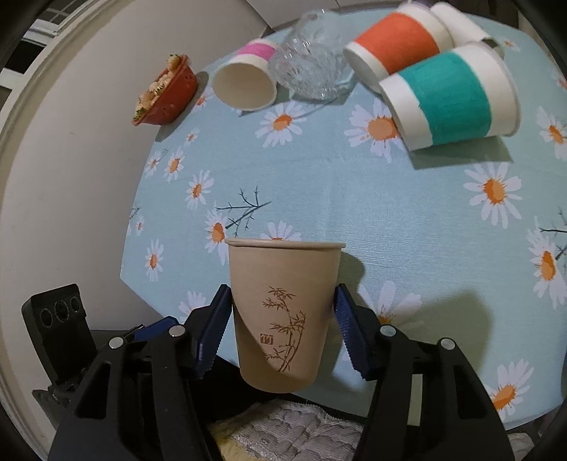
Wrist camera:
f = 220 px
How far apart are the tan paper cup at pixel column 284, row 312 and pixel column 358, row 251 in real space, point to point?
~0.076 m
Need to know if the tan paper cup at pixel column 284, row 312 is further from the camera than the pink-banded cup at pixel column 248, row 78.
nope
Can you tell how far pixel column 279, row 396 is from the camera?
~0.420 m
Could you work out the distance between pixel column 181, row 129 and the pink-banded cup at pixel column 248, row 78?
~0.211 m
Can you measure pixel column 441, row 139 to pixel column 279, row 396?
~0.559 m
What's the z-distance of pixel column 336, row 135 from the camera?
~0.172 m
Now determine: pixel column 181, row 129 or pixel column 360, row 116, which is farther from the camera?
pixel column 181, row 129
